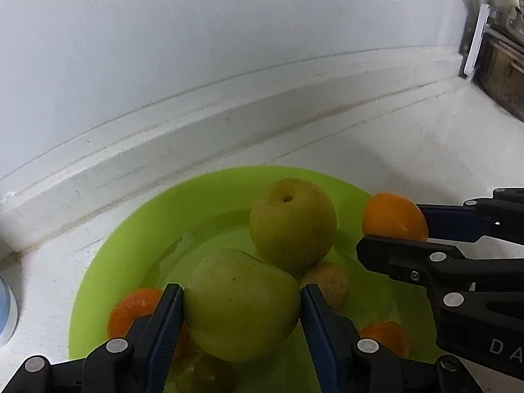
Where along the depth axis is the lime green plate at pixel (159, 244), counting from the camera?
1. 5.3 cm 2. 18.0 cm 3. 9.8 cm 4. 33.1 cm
2
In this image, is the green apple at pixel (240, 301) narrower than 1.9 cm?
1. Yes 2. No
2
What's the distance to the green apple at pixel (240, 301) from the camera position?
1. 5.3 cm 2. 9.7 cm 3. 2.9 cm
2
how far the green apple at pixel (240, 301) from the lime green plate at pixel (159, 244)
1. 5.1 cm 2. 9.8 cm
2
